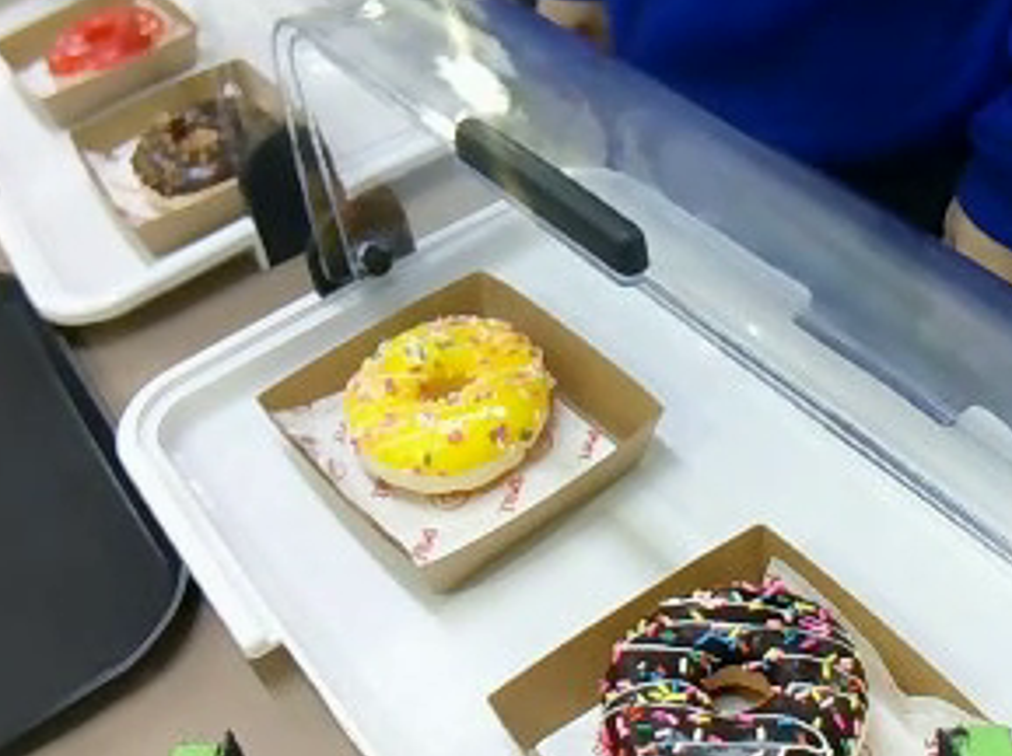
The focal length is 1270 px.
Input: the yellow donut, width
Answer in a sentence.
Output: Side to side, the width of the yellow donut is about 3.7 in.
